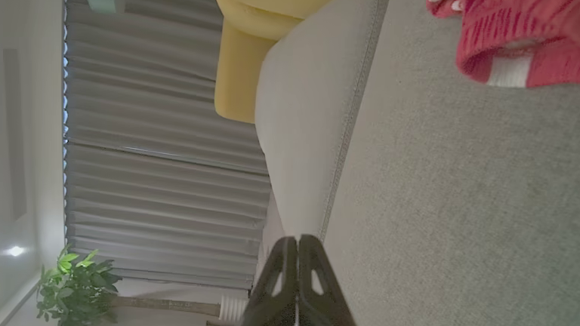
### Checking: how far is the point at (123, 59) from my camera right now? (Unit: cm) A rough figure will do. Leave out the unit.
353

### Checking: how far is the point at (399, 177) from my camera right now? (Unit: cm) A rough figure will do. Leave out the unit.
26

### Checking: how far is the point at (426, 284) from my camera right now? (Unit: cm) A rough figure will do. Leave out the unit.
20

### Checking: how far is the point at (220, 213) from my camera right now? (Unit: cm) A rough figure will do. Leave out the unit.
399

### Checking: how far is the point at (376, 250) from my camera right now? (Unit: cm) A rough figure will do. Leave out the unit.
27

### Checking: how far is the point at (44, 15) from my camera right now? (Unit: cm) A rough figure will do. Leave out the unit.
331

